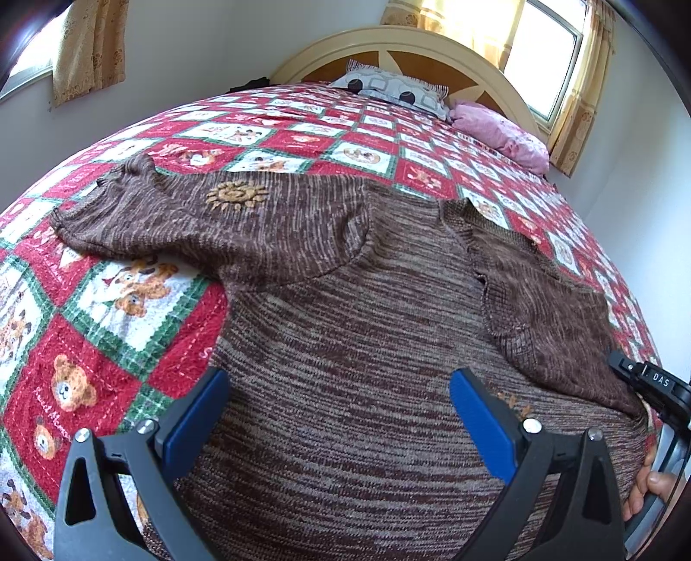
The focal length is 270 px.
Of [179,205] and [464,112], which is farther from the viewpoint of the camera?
[464,112]

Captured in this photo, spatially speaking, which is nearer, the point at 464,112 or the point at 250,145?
the point at 250,145

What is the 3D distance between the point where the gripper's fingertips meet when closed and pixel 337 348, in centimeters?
0.7

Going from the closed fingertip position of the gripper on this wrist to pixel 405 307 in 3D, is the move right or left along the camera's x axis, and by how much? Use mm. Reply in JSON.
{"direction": "right", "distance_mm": 43}

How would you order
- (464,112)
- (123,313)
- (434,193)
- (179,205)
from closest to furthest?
(123,313) < (179,205) < (434,193) < (464,112)

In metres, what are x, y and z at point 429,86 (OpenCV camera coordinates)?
(0.513, -1.158, 1.068)

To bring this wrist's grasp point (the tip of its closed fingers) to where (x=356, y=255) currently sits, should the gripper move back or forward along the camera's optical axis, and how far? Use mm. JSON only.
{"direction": "forward", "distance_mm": 46}

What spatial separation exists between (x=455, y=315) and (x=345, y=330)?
0.262ft

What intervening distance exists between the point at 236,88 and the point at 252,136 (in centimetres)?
139.2

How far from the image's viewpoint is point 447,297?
0.175 metres

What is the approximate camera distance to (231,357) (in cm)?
11.6

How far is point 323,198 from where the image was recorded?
0.226 meters

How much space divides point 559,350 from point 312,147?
36.3 centimetres

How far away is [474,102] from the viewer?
1.103m

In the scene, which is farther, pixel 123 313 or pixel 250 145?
pixel 250 145

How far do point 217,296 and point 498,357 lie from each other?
0.599ft

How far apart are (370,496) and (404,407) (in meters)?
0.047

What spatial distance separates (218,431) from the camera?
9.1 cm

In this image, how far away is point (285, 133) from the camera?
348 mm

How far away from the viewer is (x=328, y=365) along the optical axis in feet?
0.410

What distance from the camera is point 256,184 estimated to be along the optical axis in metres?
0.230

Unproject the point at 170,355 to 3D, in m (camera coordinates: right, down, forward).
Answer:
(-0.083, 0.031, 0.111)

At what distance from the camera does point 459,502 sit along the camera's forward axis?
3.37 inches

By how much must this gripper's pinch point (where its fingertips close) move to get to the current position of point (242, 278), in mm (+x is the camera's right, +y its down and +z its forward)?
(-52, -44, 8)

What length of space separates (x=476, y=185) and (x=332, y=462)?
1.516 feet

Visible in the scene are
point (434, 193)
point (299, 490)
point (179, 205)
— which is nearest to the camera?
point (299, 490)

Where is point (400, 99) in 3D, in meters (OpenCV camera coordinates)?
(0.309, -0.963, 1.016)
